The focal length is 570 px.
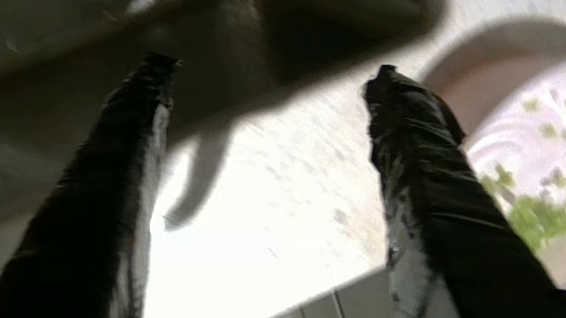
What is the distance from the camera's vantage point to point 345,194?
250 millimetres

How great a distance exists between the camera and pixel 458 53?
247mm

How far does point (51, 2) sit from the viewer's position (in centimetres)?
37.2

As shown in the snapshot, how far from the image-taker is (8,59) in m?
0.376

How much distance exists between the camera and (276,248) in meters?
0.246

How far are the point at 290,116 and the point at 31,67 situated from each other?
0.240 m

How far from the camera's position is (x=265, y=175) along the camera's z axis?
229 millimetres

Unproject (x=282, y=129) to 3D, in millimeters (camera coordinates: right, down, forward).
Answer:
(-1, -12, 226)

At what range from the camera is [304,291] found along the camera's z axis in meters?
0.263

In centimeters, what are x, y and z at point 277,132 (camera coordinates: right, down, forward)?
(-0.3, -1.0, 22.5)

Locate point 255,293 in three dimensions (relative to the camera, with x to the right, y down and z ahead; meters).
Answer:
(-0.013, 0.058, 0.251)

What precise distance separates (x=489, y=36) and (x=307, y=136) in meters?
0.090

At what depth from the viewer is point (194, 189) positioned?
0.219 metres

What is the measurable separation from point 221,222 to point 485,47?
13.4cm

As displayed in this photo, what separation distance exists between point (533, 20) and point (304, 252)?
0.461 ft

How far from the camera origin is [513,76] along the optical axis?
25.1cm

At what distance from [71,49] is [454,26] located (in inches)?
10.34
